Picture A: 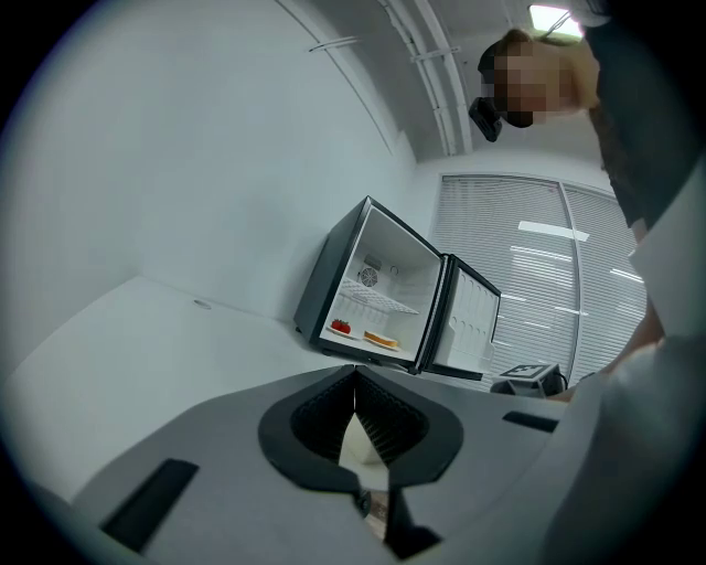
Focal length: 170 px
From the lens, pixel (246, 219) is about 20 inches away.
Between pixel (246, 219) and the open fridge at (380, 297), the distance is 21 inches.
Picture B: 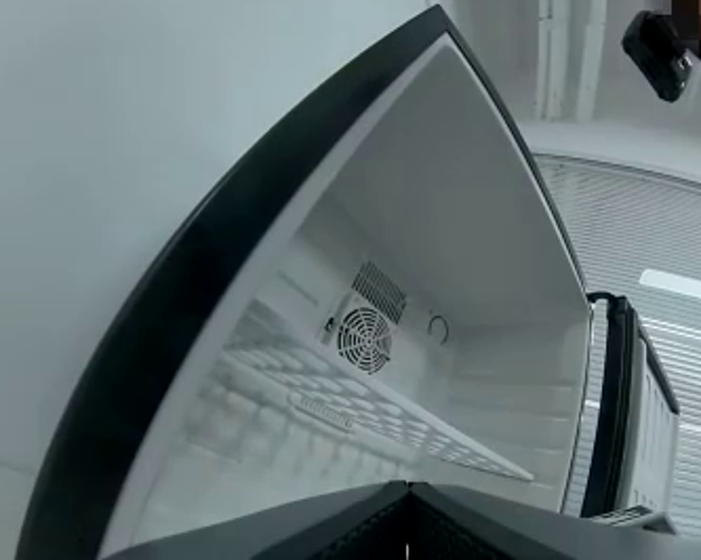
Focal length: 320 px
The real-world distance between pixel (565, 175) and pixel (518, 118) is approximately 19 inches.
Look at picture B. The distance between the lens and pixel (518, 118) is 58 inches.
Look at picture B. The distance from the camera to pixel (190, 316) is 3 inches.
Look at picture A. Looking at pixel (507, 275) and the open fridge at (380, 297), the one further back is pixel (507, 275).
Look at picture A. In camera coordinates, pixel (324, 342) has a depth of 16 inches.
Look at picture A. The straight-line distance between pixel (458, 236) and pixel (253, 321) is 55 inches.
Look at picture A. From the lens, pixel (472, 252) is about 42 inches away.
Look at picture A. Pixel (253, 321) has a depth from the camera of 19 inches.
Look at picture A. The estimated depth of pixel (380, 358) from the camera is 19 inches.
